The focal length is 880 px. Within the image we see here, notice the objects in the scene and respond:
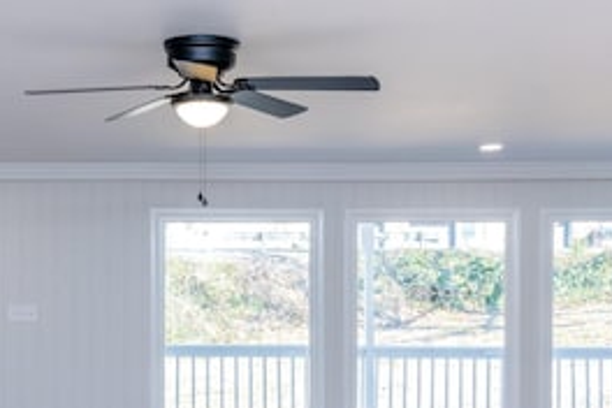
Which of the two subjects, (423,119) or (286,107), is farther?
(423,119)

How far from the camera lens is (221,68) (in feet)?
10.7

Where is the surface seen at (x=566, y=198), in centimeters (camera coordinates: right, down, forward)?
(196, -2, 713)

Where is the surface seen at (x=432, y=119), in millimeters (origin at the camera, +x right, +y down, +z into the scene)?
(681, -454, 5106)

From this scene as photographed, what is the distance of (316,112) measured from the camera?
4780mm

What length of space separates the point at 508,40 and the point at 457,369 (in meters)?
3.99

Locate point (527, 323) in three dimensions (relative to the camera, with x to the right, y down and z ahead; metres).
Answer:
(1.68, 0.94, 7.02)

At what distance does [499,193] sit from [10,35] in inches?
185

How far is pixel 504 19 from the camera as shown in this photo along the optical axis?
3243 mm

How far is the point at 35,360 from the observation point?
655 centimetres

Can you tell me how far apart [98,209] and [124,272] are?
20.8 inches

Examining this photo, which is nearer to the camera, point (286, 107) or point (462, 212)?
point (286, 107)

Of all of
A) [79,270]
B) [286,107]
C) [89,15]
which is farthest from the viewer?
[79,270]

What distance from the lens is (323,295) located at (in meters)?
6.89

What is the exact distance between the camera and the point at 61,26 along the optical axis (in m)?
3.08

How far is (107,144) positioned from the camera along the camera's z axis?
5729 millimetres

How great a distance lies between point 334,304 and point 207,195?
4.28ft

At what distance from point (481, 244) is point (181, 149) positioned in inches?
99.5

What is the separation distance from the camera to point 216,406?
6.78 metres

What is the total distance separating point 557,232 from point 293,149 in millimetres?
2360

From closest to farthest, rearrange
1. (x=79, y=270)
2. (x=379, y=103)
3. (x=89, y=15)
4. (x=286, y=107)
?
(x=89, y=15) < (x=286, y=107) < (x=379, y=103) < (x=79, y=270)

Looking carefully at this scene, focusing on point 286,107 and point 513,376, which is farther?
point 513,376

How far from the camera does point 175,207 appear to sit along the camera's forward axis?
6811 millimetres
